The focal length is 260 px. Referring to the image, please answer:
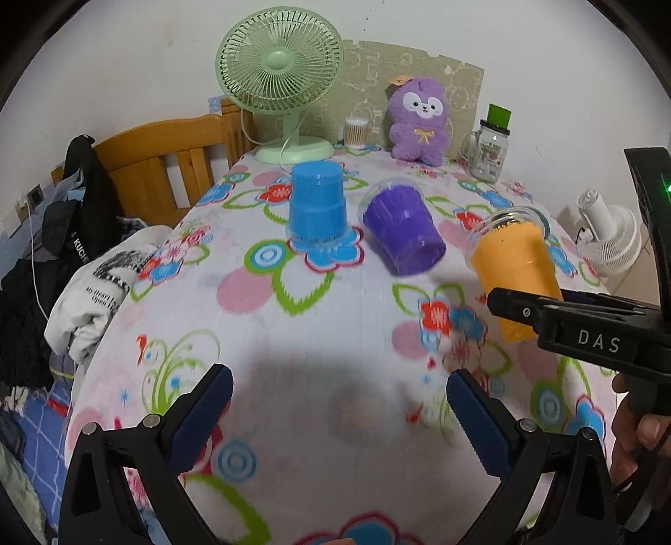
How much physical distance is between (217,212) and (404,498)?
0.385m

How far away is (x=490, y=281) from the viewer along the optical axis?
6.22 inches

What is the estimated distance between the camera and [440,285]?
0.245 m

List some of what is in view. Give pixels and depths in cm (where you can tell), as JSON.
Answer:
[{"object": "purple plush", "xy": [417, 118], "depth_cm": 43.5}, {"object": "floral tablecloth", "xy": [319, 336], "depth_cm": 20.1}, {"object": "green fan", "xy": [279, 63]}, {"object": "glass jar", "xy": [489, 149]}]

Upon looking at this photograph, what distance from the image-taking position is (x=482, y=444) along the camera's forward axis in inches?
2.73

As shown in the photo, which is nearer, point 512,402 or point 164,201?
point 512,402

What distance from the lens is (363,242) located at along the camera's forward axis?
0.936ft

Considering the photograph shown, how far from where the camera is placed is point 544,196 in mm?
598

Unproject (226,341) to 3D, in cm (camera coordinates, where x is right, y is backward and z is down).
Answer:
(-8.9, -19.1, 4.0)

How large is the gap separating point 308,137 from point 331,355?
541mm

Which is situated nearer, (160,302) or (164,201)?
(160,302)

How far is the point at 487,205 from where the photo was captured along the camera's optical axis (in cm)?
39.0

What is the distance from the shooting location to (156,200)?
63.9 cm

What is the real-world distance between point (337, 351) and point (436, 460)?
0.109 m

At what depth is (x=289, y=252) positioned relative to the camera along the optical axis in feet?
0.881

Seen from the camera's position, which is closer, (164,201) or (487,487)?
(487,487)

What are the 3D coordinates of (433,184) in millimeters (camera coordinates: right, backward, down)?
(177, -424, -199)

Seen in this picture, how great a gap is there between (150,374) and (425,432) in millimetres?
214
